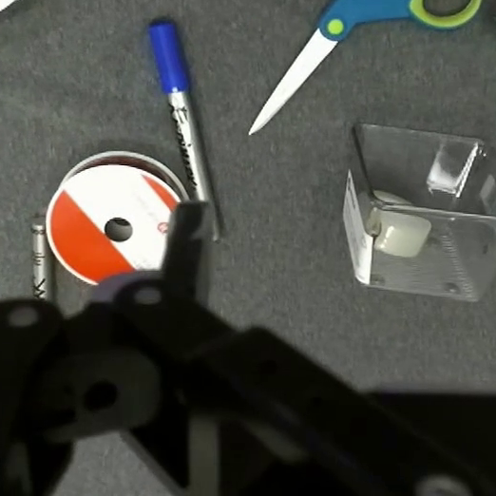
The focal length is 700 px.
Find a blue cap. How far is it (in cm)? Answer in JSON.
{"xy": [163, 33], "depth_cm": 44.4}
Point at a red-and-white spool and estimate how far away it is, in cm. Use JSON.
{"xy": [121, 190], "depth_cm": 47.7}
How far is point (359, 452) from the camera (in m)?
0.074
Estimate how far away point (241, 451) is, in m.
0.101
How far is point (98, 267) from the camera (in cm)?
50.1
